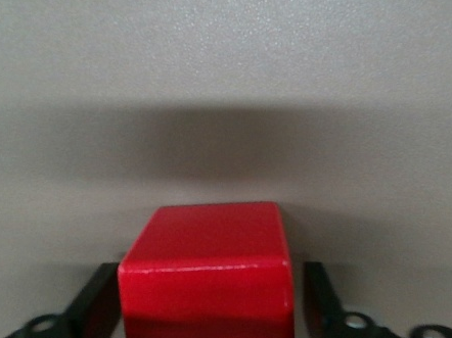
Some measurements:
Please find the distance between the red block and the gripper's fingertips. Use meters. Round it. 0.06 m
